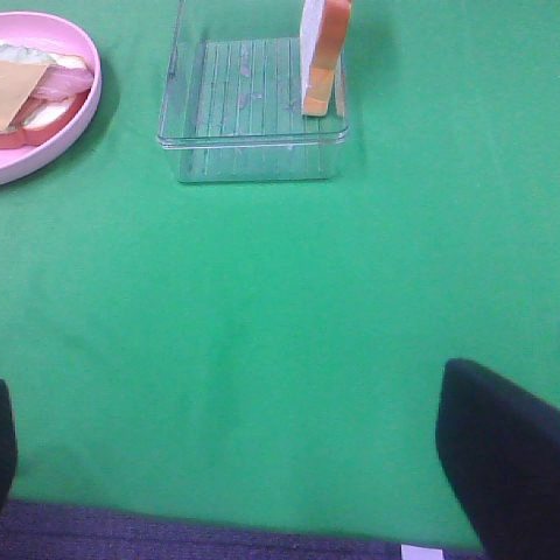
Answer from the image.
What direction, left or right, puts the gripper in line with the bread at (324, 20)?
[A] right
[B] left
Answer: [A]
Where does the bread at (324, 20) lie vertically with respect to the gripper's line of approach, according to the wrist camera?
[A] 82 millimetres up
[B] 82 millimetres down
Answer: [A]
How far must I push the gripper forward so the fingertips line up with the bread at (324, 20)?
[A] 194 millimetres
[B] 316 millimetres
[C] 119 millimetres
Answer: [B]
